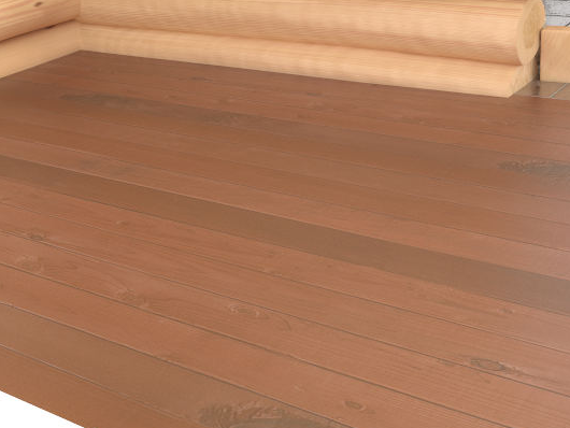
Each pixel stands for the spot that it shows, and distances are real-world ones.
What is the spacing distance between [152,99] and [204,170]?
1199mm

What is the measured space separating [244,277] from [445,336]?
29.6 inches

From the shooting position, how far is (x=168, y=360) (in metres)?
2.80

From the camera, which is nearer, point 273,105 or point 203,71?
point 273,105

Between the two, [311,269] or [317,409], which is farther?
[311,269]

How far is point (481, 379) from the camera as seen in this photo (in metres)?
2.60

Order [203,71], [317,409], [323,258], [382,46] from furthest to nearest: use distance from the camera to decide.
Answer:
[203,71]
[382,46]
[323,258]
[317,409]

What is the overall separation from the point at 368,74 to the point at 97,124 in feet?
4.83

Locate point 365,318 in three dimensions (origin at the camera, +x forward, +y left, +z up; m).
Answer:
(2.93, -0.24, -0.32)

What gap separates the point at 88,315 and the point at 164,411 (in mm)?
626

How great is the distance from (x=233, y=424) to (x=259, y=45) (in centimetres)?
345

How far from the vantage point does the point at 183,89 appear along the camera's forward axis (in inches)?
210

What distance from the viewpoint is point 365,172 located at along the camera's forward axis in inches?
158

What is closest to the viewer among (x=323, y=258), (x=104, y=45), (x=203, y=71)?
(x=323, y=258)

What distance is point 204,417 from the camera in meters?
2.53

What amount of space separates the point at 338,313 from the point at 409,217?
0.73 meters

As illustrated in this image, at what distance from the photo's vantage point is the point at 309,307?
302 centimetres

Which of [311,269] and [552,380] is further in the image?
[311,269]

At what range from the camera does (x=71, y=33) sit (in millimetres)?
6379

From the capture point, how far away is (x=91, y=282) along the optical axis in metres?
3.29

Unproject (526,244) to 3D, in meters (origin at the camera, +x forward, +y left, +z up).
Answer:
(3.29, -0.83, -0.10)

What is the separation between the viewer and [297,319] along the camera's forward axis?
2.95 meters

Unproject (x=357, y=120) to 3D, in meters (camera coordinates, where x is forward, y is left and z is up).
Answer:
(4.61, -0.35, 0.45)
